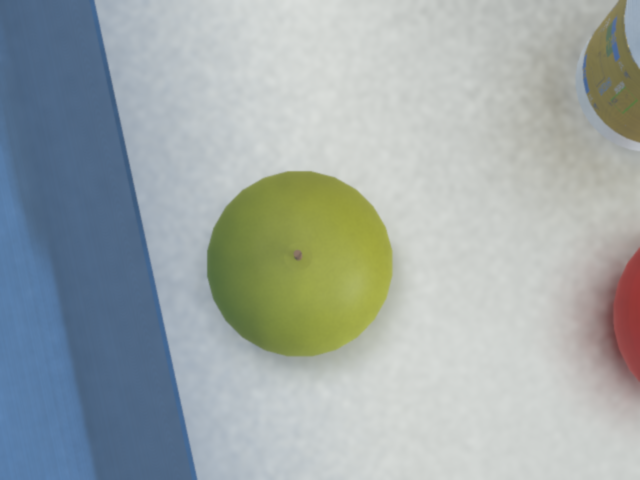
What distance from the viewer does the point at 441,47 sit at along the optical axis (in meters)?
0.518

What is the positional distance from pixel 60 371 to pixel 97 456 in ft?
0.167

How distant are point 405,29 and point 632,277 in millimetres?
124

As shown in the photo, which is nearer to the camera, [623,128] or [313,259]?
[313,259]

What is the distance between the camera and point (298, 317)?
457mm

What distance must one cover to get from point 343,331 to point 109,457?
14.3 cm

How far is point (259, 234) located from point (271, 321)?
0.092ft

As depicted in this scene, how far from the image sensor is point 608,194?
1.682 ft

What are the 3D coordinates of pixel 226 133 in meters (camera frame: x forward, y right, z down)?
(0.515, -0.033, -0.038)

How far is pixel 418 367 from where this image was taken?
1.663 ft

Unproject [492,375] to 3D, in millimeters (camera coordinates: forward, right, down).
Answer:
(507, 60, 47)

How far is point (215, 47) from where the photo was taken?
20.41 inches

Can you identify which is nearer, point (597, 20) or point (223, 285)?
point (223, 285)

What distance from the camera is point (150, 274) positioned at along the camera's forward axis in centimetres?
51.2

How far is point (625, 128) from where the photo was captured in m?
0.489

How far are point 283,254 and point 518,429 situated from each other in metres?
0.114

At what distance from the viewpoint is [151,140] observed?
51.5 centimetres

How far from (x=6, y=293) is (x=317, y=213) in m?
0.099

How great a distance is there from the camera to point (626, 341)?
1.533 feet

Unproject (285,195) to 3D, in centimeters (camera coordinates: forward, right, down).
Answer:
(46.2, -1.1, -1.4)
